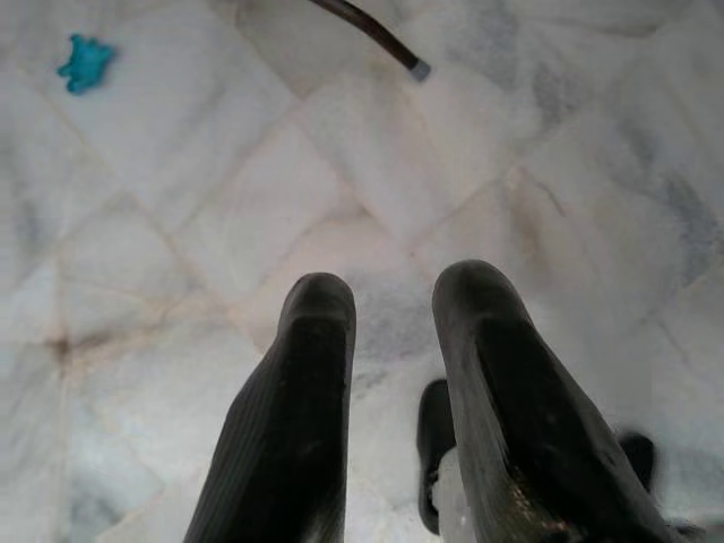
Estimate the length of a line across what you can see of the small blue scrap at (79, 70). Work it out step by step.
Physical span: about 9.3 cm
Opposite edges: (69, 92), (95, 39)
Span in pixels = sqrt((95 - 69)^2 + (92 - 39)^2) = 59 px
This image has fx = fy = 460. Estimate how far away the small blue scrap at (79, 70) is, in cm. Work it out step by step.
Distance = focal length * physical span / span in pixels = 460 * 9.3 / 59 = 72.5 cm
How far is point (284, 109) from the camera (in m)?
0.685
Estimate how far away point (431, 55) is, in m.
0.681
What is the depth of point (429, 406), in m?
0.606
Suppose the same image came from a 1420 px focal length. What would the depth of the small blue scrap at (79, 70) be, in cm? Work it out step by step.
Distance = focal length * physical span / span in pixels = 1420 * 9.3 / 59 = 223.8 cm
